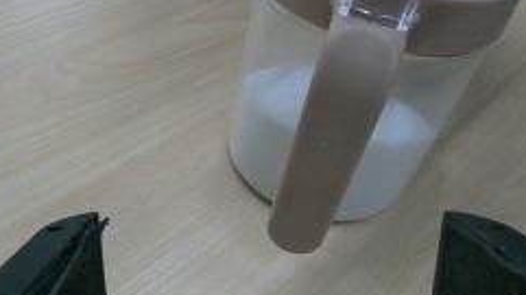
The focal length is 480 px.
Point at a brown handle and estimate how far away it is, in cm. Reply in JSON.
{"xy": [363, 51], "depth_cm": 10.6}
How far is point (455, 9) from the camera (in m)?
0.119
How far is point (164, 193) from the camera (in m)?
0.186
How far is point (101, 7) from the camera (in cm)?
27.1
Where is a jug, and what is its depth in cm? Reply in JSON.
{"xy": [376, 22], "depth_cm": 10.7}
